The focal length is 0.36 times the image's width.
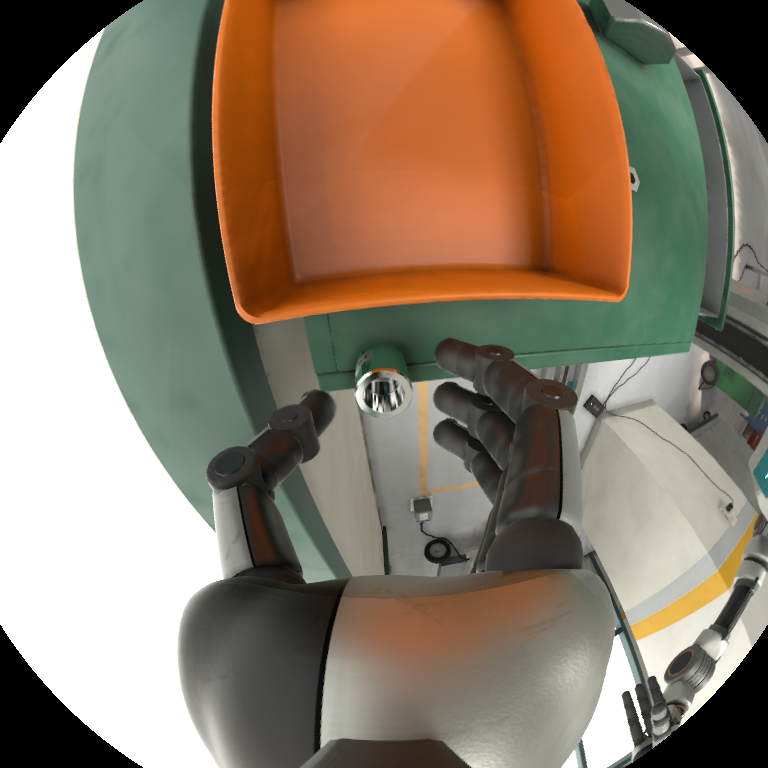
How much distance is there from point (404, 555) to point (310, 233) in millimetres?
2075

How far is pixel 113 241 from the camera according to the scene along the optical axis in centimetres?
9.0

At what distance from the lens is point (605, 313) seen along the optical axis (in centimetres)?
15.8

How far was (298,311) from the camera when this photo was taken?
83 mm

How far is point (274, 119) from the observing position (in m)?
0.089

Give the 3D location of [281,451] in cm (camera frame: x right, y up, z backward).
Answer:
(-3.9, -2.6, -9.8)

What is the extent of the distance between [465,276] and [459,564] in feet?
6.262

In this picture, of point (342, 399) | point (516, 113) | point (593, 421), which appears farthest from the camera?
point (593, 421)

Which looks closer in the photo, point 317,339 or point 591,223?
point 591,223

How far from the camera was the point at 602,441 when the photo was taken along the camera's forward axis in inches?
44.11

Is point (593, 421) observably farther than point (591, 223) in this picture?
Yes

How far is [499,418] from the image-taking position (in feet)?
0.330

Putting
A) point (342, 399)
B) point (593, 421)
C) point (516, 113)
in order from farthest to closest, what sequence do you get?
1. point (593, 421)
2. point (342, 399)
3. point (516, 113)

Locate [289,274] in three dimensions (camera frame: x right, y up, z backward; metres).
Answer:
(-0.051, 0.059, -0.133)

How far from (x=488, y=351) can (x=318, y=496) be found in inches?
12.51

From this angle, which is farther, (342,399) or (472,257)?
(342,399)

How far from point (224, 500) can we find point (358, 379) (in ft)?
0.286

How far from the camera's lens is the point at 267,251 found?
0.102 metres

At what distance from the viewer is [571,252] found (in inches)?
4.43

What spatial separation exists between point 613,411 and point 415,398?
3.861ft

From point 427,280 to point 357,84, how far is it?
125 millimetres

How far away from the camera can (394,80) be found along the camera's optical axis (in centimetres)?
8.2

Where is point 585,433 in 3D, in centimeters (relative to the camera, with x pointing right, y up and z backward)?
(113.7, -27.9, -123.2)
